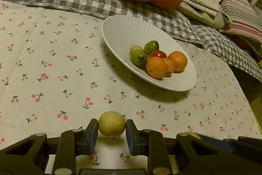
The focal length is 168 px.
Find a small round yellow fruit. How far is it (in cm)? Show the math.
Location: (111, 123)
Endpoints: (111, 111), (111, 137)
Span in pixels = 137 - 111 = 26 px
Physical span ~ 2.4 cm
Depth = focal length * physical span / span in pixels = 168 * 2.4 / 26 = 15.5 cm
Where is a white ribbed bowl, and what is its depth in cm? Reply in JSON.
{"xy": [123, 33], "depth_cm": 33.6}
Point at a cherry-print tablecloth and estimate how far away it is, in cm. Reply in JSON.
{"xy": [24, 72], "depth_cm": 22.3}
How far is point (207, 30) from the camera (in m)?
0.57
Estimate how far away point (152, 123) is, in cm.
24.2
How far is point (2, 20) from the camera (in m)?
0.28
